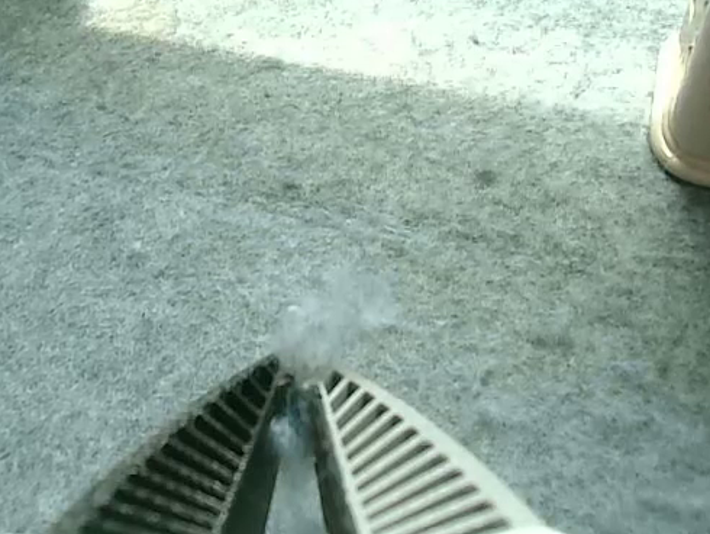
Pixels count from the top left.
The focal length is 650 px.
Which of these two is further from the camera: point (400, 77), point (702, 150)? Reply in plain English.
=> Point (400, 77) is deeper.
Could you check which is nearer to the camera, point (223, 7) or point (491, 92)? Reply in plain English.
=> It's point (491, 92).
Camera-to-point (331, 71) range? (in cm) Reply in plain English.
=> Maybe 26.3 centimeters.
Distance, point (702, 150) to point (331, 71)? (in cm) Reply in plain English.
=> roughly 13.6 centimeters
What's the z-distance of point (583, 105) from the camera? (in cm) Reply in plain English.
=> It's about 23.6 centimeters away.
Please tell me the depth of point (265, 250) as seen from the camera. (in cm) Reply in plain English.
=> Roughly 22.2 centimeters.
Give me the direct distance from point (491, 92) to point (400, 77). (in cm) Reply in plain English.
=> About 3.6 centimeters, straight-line.
